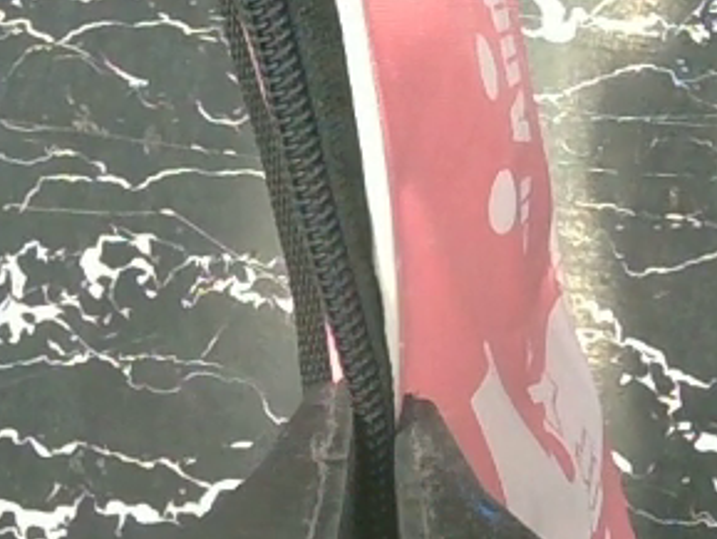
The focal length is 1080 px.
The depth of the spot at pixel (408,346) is 5 in.
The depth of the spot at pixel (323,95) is 5 in.
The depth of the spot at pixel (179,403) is 20 in.
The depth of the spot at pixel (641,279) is 17 in.
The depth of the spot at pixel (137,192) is 21 in.
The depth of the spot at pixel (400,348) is 5 in.
